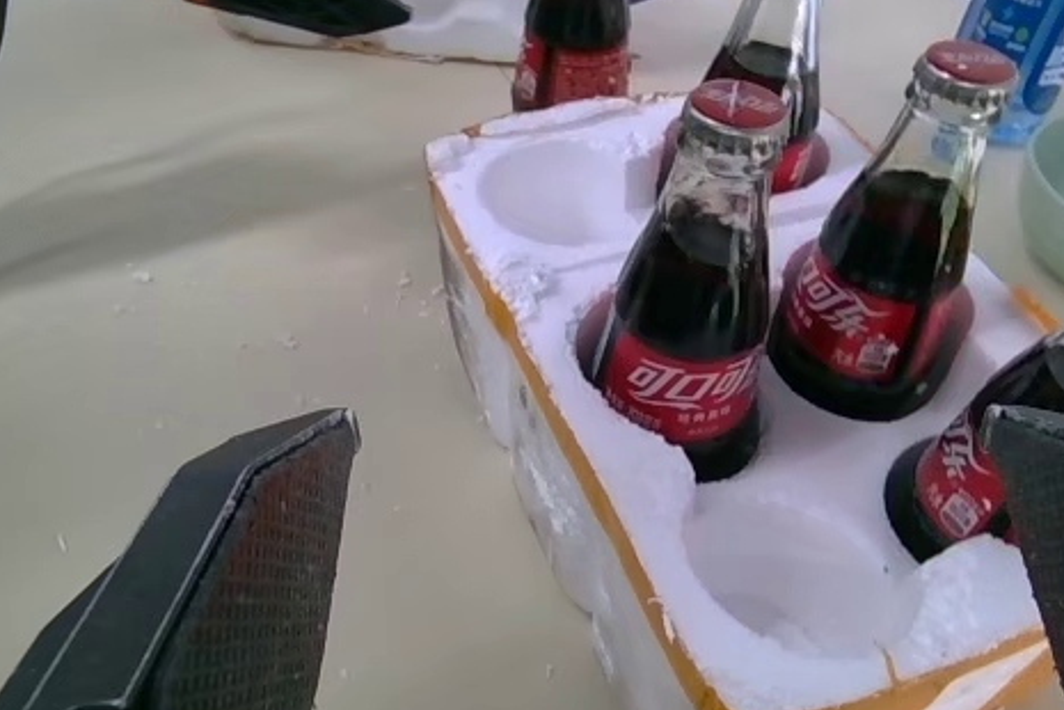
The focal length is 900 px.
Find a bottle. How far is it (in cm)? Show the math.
Location: (875, 317)
Edges: (824, 408), (994, 53)
Span in the image = √((994 − 824)² + (408 − 53)²) = 394 px
Actual span ≈ 12.3 cm
Distance = focal length × actual span / span in the image = 900 × 12.3 / 394 = 28.1 cm
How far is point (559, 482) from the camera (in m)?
0.299
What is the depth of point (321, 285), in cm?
44.3
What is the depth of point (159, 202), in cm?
47.5
